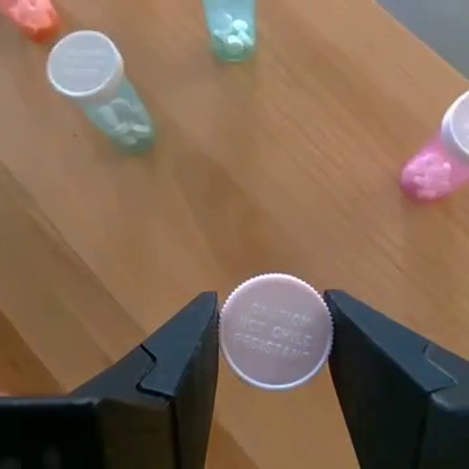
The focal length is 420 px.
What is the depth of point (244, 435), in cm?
18.2
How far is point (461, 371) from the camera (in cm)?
6.6
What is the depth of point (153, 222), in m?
0.20
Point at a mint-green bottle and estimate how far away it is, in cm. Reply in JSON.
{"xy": [102, 89], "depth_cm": 15.0}
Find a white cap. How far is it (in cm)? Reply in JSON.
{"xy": [276, 331], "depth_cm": 9.5}
